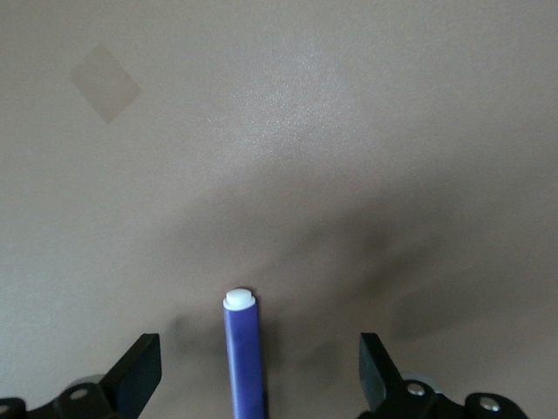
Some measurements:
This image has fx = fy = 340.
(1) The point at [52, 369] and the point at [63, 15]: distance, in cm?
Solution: About 18.0 cm.
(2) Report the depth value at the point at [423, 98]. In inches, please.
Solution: About 5.8 in from the camera.
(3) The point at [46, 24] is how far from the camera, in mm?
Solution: Estimated at 157 mm.
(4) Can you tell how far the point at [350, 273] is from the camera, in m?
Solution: Roughly 0.160 m.
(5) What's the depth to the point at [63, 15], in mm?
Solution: About 155 mm.
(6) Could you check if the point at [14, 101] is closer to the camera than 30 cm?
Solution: yes
